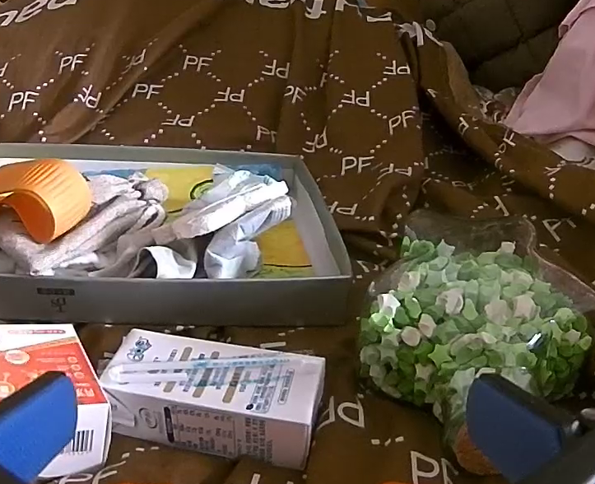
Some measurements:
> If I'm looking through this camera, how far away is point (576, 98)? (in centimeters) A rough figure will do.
56 centimeters
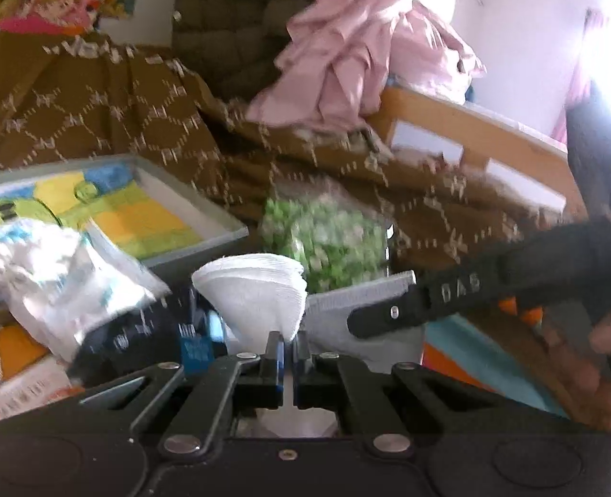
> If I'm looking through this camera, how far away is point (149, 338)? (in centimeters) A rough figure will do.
17 centimeters
